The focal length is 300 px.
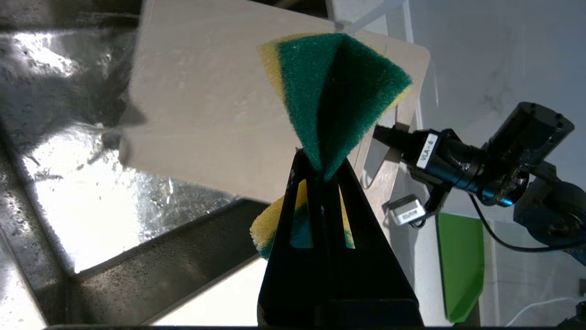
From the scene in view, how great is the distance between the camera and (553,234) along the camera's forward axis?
333mm

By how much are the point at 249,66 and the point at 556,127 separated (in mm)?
348

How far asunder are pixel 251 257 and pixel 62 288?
10.85 inches

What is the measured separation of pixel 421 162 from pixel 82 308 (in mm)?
479

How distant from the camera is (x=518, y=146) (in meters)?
0.335

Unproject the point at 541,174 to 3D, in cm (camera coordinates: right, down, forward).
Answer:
(28.3, 0.6, 33.9)

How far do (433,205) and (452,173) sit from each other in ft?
0.193

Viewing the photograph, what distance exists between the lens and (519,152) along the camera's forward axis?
0.336 metres

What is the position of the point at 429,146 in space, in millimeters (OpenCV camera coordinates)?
(160, -27, 351)

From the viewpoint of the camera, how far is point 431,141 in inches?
13.83

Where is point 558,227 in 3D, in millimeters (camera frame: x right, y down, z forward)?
(292, 64, 327)

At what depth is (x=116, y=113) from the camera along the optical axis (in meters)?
0.510

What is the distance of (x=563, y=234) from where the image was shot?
0.325 metres

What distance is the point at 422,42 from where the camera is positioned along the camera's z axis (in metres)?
0.622

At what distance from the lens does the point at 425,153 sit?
1.158ft

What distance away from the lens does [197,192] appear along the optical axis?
1.918ft

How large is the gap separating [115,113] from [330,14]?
415mm

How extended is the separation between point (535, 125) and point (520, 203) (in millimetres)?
91
